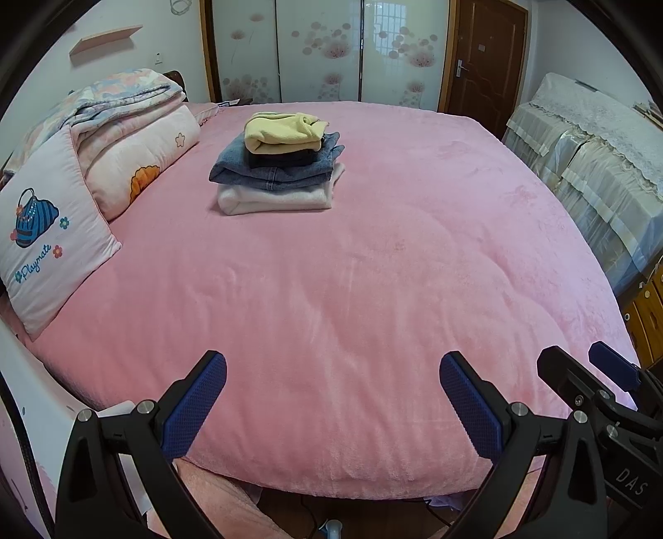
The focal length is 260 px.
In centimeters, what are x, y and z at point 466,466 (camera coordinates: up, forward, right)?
(-23.0, 22.3, 16.9)

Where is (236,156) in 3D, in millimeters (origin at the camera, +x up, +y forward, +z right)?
(263, 467, -198)

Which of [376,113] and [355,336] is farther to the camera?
[376,113]

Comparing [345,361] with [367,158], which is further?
[367,158]

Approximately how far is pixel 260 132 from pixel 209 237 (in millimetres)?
233

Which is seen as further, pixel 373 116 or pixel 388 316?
pixel 373 116

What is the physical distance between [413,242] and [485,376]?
0.886 ft

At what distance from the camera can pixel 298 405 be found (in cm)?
27.9

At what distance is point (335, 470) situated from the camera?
24.2 cm

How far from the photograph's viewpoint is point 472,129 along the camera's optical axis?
3.369 ft

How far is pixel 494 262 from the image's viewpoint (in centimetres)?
42.5

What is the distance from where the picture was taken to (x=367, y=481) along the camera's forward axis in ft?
0.78

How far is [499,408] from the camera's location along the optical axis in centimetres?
6.5

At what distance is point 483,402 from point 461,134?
1.28m

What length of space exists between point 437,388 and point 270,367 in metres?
0.22

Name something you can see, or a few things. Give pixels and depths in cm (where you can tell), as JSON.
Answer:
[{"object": "rolled quilt", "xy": [123, 100]}, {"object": "small pillow", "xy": [46, 232]}, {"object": "pink blanket", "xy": [332, 270], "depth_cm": 41.6}]

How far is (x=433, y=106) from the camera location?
166.8cm

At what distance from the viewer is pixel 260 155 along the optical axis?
0.47 m
